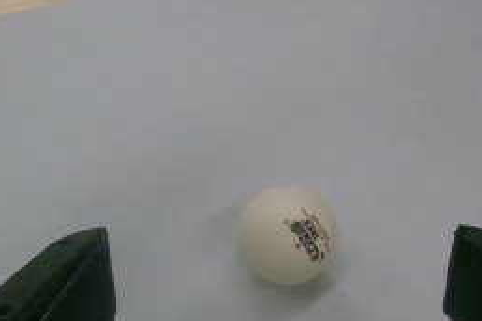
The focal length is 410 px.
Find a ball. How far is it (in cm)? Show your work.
Location: (288, 234)
Opposite edges: (288, 185), (288, 284)
Size in the image = 284 − 185 = 99 px
Actual size ≈ 3.8 cm
Depth = focal length × actual size / size in the image = 410 × 3.8 / 99 = 15.7 cm
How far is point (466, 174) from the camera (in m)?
0.224
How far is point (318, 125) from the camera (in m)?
0.237
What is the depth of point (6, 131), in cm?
21.1
